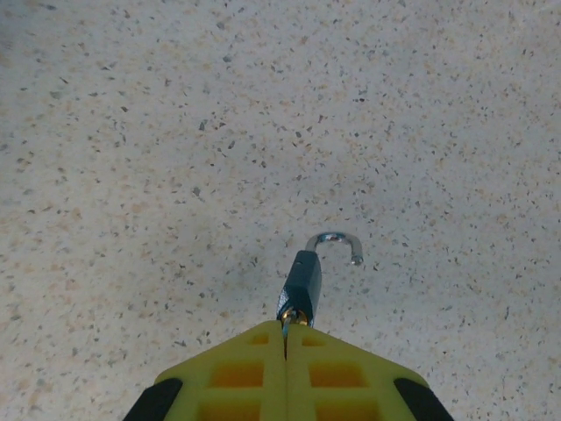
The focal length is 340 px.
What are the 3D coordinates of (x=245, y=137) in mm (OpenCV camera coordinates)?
(-18, -38, 168)

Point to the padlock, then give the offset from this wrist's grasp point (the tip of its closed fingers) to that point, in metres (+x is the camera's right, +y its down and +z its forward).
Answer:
[301,282], offset (0.004, -0.014, 0.009)

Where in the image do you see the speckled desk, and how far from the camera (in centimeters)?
[131,132], 15.4 centimeters

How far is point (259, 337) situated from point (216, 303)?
79mm

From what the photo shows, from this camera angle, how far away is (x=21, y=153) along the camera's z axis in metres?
0.141

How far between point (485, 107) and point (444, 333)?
14.0cm

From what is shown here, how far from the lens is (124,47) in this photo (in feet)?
0.511

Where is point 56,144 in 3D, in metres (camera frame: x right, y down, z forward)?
(-0.096, -0.030, 0.145)

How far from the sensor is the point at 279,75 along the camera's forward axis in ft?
0.577

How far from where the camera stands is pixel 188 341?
15.2 cm

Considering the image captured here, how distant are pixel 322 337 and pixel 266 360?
0.65 inches

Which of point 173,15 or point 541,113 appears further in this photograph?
point 541,113

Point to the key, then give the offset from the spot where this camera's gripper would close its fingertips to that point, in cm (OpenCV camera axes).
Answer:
(285, 333), offset (-0.1, -0.5, -0.9)

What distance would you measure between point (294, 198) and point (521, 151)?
0.518ft

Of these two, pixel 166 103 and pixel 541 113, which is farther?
pixel 541 113

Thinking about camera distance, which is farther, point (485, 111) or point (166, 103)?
point (485, 111)

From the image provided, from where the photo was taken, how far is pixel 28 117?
5.62 inches

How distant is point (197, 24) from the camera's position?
6.55 inches

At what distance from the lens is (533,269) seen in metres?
0.212

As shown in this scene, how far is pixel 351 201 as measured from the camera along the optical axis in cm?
18.1
